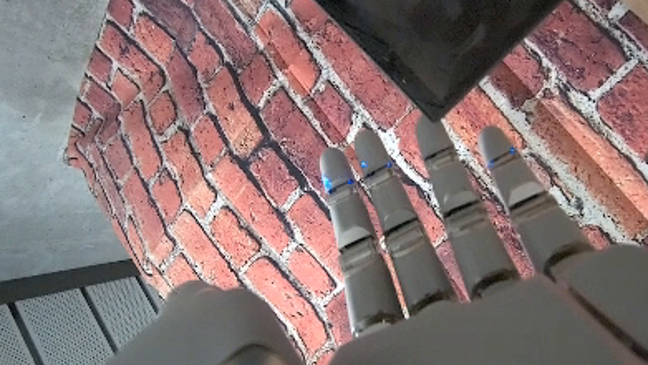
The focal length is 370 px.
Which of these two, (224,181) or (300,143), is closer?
(300,143)

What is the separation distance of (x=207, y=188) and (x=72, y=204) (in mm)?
821

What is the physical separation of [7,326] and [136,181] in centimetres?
88.6

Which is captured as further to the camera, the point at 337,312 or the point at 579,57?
the point at 337,312

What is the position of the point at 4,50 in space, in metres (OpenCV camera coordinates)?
(-0.633, -0.238, 0.909)

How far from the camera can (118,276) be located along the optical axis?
5.277 feet

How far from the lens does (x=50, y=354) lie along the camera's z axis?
52.13 inches

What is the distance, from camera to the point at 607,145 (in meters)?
0.372

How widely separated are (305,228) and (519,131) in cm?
34.2

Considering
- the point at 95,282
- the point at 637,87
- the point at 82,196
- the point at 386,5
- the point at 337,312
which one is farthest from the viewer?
the point at 95,282

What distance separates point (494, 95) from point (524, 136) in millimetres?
61

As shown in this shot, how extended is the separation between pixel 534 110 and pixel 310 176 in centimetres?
33.0

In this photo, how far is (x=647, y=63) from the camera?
350 millimetres

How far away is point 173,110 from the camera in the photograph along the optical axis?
78.6cm

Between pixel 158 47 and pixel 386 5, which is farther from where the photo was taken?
pixel 158 47

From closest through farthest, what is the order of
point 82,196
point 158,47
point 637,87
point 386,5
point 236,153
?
point 386,5
point 637,87
point 236,153
point 158,47
point 82,196

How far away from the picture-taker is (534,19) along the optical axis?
0.365 ft

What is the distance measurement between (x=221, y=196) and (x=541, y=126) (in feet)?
1.677

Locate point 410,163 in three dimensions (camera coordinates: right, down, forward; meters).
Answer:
(0.123, -0.024, 0.508)

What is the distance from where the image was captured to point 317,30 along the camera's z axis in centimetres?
60.1

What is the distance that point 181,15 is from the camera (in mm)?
795

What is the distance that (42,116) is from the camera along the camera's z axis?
3.426ft

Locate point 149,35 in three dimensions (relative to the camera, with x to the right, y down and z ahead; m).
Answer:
(-0.335, -0.264, 0.843)
